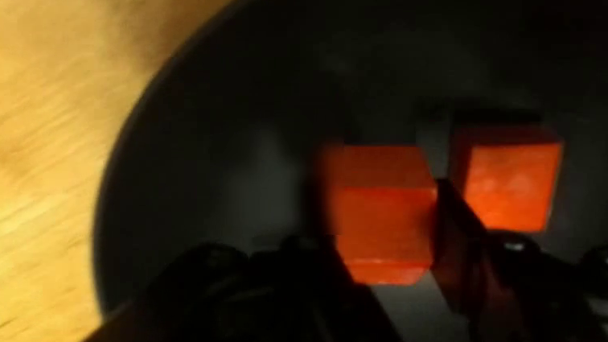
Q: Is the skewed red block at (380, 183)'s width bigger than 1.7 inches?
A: No
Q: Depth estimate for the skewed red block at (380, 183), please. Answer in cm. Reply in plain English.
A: In camera coordinates, the skewed red block at (380, 183) has a depth of 15.5 centimeters.
